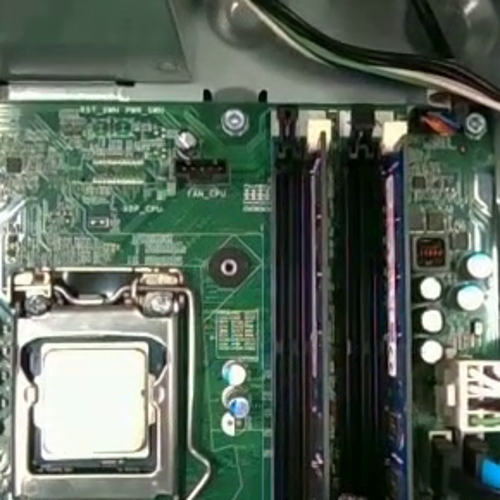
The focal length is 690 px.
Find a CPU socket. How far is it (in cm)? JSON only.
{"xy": [100, 366], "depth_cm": 19.3}
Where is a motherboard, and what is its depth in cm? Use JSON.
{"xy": [62, 350], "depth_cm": 19.3}
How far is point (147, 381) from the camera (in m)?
0.194
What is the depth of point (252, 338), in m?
0.202
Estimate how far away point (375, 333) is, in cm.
19.3
